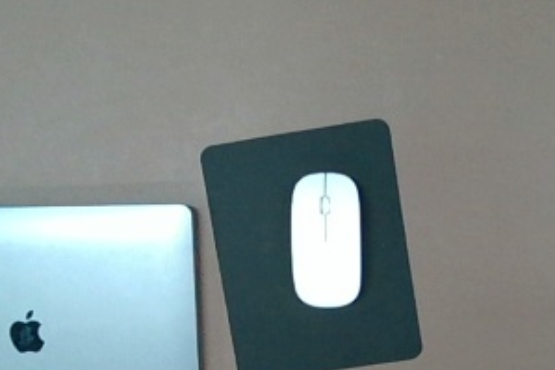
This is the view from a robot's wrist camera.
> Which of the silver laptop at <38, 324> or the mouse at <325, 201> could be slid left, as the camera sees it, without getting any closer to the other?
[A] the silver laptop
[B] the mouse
A
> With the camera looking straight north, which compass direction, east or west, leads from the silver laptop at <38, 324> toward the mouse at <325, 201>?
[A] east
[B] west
A
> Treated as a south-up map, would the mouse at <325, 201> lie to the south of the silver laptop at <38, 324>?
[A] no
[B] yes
B
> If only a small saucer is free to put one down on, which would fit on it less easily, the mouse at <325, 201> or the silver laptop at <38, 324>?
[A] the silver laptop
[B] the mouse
A
